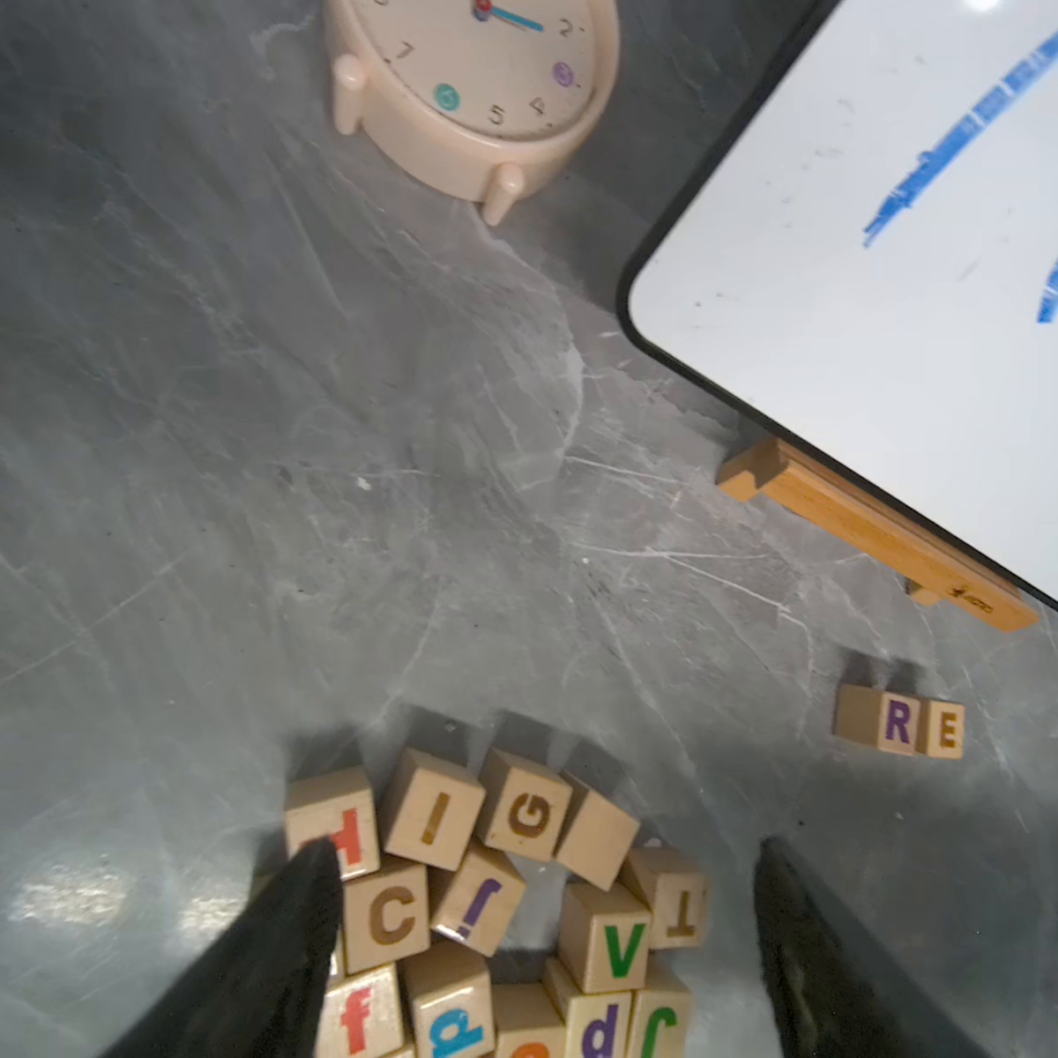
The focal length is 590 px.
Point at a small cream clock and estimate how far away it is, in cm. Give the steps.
Location: (472, 85)
Endpoints: (333, 112), (602, 112)
Size in pixels = 602 - 333 = 269 px
Physical size ≈ 11.1 cm
Depth = focal length * physical size / size in pixels = 590 * 11.1 / 269 = 24.3 cm
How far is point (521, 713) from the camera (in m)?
0.268
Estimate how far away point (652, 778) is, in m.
0.293
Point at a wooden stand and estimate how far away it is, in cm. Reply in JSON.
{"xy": [771, 472], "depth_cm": 26.8}
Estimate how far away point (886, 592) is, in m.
0.366
